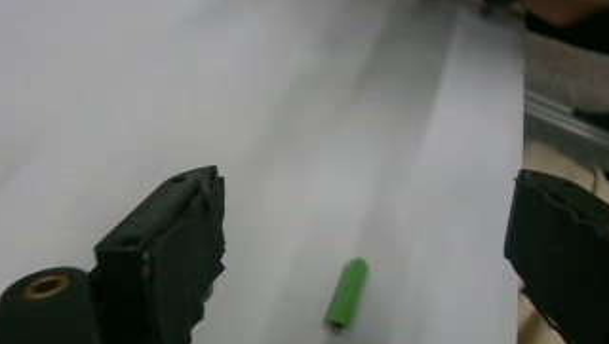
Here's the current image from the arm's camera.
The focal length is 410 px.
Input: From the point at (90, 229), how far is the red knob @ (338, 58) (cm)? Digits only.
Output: can't see any red knob
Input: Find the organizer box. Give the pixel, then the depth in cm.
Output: no organizer box in view
